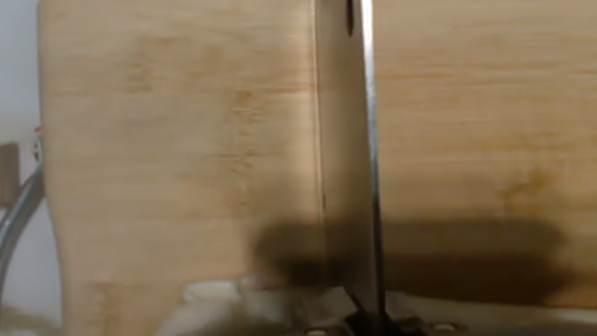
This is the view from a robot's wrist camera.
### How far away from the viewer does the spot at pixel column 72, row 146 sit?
0.246 metres

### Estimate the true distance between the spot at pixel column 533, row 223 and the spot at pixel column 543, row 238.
0.006 metres

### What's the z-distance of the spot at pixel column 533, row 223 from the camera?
0.259 metres

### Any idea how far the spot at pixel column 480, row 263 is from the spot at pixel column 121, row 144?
0.119 metres

